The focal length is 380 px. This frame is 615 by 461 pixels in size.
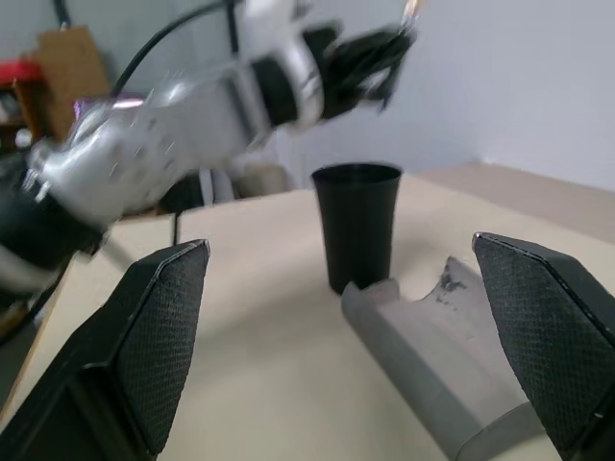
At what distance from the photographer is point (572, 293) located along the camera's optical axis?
6.6 centimetres

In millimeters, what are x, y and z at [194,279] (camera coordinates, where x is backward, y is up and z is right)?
(-88, -12, -25)

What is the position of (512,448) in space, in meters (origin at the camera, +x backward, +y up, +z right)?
(-0.203, -0.119, 0.113)

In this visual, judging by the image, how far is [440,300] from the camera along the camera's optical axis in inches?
13.31

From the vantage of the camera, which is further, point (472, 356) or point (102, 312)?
point (472, 356)

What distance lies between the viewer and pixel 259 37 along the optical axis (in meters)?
0.23

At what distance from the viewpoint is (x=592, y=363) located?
60 millimetres

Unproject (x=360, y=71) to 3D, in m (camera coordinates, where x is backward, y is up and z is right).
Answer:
(-0.255, 0.107, 0.039)

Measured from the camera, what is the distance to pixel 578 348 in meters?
0.06

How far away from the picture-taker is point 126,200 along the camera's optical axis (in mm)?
218

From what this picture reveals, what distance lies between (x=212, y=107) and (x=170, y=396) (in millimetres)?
182

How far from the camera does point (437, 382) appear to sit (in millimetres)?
218

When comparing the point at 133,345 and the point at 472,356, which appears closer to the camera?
the point at 133,345

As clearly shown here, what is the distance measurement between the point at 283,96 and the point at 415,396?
20.4cm

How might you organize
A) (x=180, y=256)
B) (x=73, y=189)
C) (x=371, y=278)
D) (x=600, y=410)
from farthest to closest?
(x=371, y=278) → (x=73, y=189) → (x=180, y=256) → (x=600, y=410)

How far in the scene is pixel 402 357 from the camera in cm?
24.7

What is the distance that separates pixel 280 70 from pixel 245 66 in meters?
0.02

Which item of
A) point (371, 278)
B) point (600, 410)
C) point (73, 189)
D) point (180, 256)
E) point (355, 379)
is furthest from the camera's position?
point (371, 278)

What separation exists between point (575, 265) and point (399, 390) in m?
0.20

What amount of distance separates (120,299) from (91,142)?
164 millimetres

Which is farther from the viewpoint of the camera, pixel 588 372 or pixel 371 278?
pixel 371 278

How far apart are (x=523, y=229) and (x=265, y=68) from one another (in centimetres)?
38.8

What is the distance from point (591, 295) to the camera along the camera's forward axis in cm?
6.5
